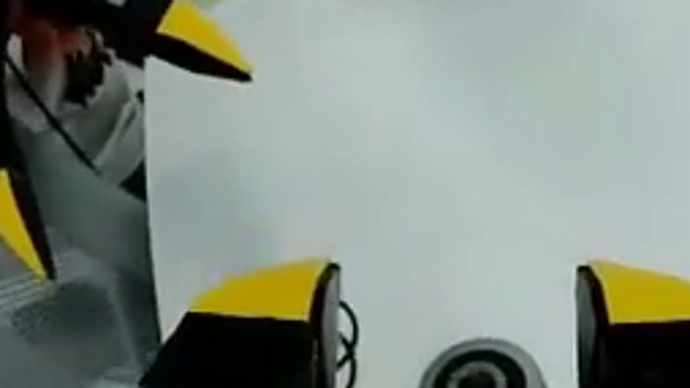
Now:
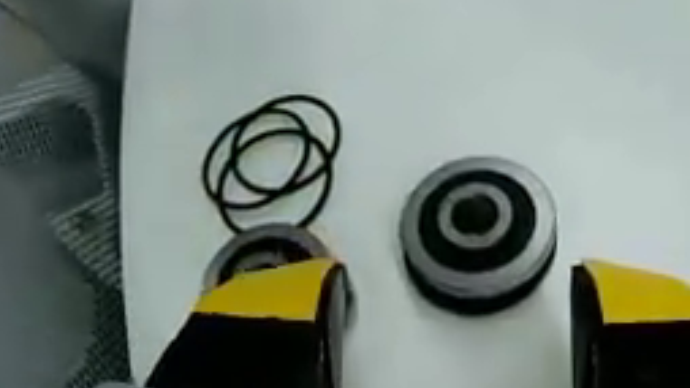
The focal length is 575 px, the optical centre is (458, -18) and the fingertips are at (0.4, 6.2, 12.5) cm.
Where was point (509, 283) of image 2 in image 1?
out of view
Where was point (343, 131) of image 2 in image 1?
[359, 324]
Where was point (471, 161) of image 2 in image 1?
[470, 343]
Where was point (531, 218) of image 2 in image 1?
[522, 385]
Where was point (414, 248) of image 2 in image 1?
out of view
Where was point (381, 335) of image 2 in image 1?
out of view
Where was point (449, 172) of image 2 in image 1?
[452, 354]
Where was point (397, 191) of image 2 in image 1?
[413, 373]
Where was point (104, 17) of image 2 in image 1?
[118, 213]
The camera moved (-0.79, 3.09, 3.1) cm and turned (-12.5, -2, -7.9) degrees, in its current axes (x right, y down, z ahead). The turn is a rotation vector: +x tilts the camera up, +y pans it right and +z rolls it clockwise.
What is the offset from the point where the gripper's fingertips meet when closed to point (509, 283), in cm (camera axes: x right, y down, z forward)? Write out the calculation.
Match in image 1: out of view, so can't triangulate
Estimated depth ≈ 12.8 cm
Right of the camera ≈ 1.3 cm
Down from the camera ≈ 7.4 cm
From the fingertips = (right, down, depth) - fingertips = (1.3, 7.4, 12.8) - (0.4, 6.2, 12.5) = (0.9, 1.2, 0.3) cm
Between the fingers? maybe
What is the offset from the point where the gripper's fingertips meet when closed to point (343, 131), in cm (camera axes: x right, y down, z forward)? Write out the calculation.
Match in image 1: (359, 324)
Lens distortion: too large to triangulate
Estimated depth ≈ 19.4 cm
Right of the camera ≈ -4.0 cm
Down from the camera ≈ 5.2 cm
From the fingertips = (right, down, depth) - fingertips = (-4.0, 5.2, 19.4) - (0.4, 6.2, 12.5) = (-4.4, -1.0, 6.9) cm
Between the fingers? no
